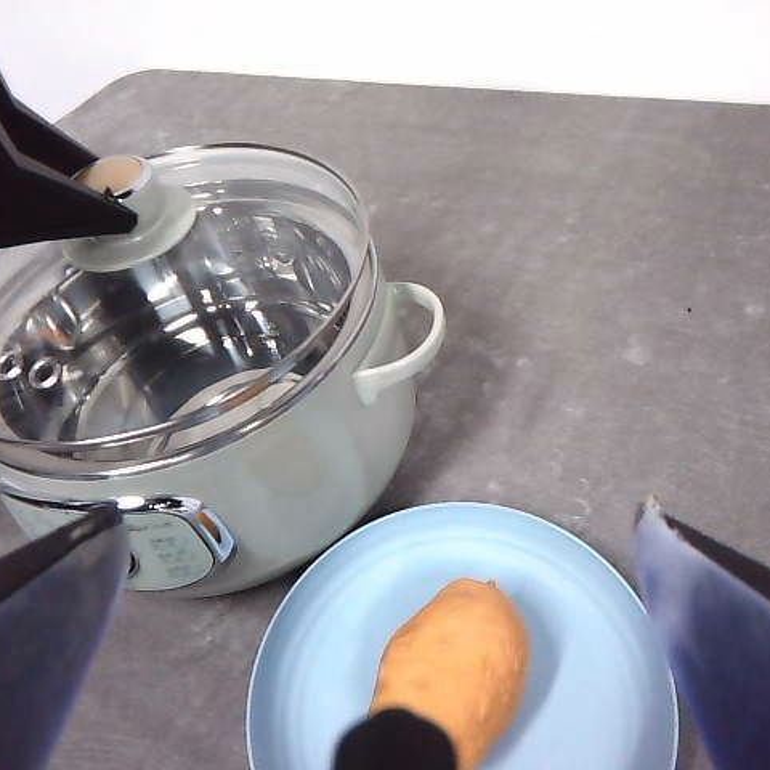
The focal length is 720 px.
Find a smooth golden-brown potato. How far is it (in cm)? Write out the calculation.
Location: (453, 666)
Edges: (427, 718), (504, 596)
Size in pixels = sqrt((504 - 427)^2 + (718 - 596)^2) = 144 px
Physical size ≈ 6.7 cm
Distance = focal length * physical size / size in pixels = 720 * 6.7 / 144 = 33.5 cm
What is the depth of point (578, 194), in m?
0.623
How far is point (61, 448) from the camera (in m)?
0.330
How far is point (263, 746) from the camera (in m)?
0.344
